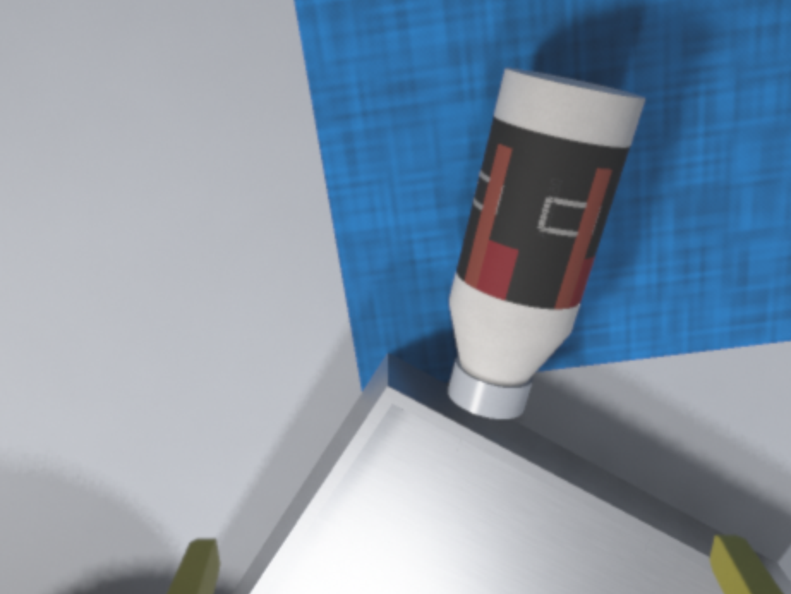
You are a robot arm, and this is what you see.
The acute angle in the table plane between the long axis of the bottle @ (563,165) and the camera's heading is 12°.
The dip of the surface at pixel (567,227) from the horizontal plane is 13°.
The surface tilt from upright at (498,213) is 44°.
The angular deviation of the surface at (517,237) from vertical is 66°.
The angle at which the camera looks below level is 70°.
